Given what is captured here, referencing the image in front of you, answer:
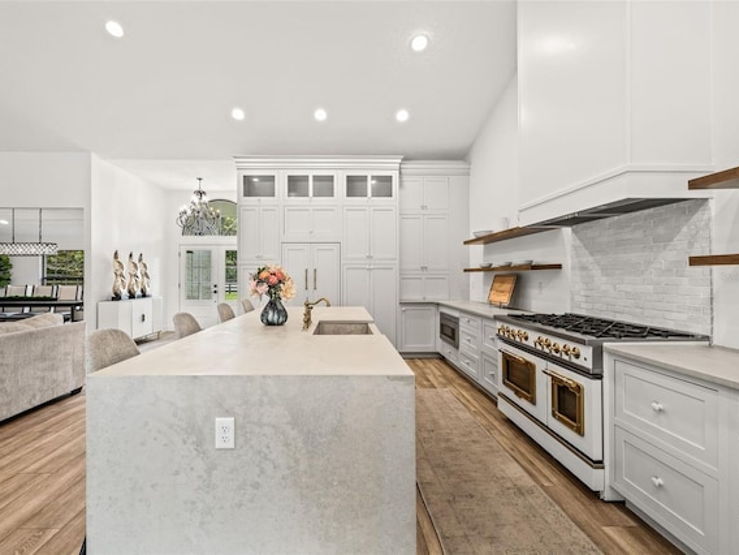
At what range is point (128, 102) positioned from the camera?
4870 millimetres

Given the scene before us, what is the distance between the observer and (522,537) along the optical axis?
1.88m

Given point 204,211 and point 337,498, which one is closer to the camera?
point 337,498

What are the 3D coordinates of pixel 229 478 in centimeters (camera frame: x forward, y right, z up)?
(141, -52, -74)

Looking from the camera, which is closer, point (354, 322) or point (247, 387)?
point (247, 387)

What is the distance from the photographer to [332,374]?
145 cm

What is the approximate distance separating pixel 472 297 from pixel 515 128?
2381mm

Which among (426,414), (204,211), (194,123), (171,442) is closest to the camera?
(171,442)

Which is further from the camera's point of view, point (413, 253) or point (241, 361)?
point (413, 253)

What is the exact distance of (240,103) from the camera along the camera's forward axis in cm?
497

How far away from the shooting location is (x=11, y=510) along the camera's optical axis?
201 cm

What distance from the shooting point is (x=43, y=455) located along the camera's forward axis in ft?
8.67

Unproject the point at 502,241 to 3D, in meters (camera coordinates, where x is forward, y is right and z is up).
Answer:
(4.96, 1.65, 0.45)

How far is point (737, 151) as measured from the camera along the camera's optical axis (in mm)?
2070

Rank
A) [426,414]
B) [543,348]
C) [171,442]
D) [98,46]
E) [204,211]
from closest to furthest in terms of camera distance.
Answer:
[171,442] < [543,348] < [426,414] < [98,46] < [204,211]

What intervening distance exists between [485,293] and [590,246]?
7.27 ft

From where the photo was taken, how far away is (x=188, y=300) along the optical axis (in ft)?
27.5

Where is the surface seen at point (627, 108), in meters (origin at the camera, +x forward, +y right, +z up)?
(2.14, 1.36, 0.89)

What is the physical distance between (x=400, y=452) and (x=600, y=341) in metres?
1.40

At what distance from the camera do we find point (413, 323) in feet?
19.0

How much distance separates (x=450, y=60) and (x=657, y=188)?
317 cm

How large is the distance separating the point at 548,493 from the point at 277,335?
71.0 inches

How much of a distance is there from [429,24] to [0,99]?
5.42 meters
